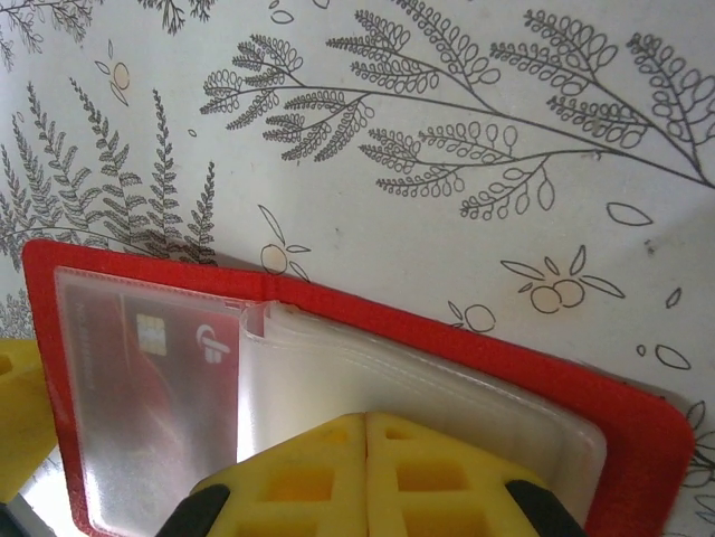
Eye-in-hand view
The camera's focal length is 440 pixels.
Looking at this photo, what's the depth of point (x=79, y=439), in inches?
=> ~5.5 in
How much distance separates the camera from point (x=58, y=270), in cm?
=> ~11.7 cm
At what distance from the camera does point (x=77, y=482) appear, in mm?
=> ~148 mm
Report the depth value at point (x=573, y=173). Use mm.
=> ~70 mm
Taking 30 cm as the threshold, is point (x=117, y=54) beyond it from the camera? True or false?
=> false
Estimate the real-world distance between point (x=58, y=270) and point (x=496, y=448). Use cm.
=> ~11.8 cm
